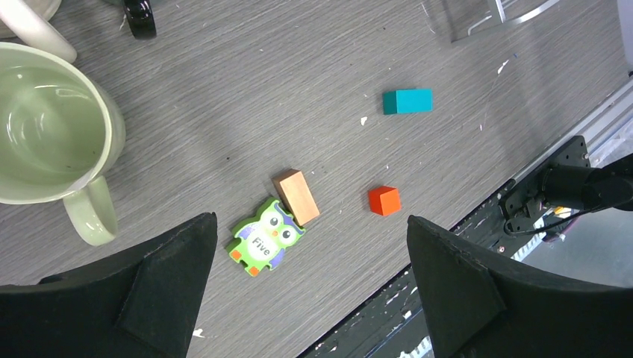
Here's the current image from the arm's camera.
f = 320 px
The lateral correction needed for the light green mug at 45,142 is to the left.
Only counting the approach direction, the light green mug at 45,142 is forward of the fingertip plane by 3.9in.
